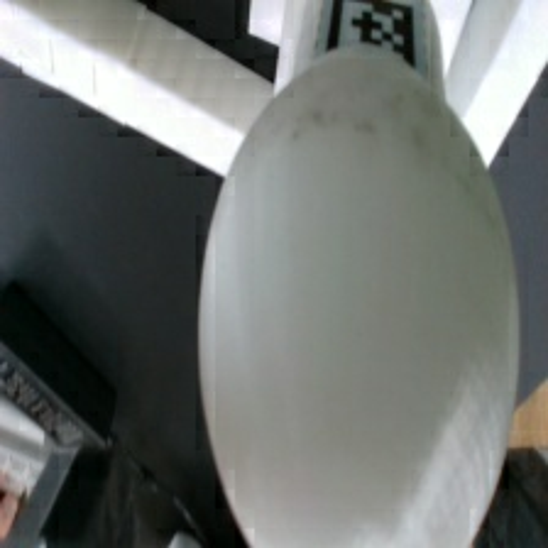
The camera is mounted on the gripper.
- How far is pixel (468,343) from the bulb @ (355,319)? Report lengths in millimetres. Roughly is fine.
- 19 millimetres
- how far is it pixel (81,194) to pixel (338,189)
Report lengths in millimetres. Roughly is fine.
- 247 millimetres
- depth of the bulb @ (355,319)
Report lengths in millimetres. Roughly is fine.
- 62 millimetres
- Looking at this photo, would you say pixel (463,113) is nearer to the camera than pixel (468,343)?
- No
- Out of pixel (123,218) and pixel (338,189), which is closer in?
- Pixel (338,189)
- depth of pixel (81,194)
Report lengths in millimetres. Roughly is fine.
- 263 millimetres
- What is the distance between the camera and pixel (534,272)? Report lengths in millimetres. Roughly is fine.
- 253 millimetres
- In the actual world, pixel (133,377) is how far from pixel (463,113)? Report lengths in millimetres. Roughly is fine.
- 306 millimetres
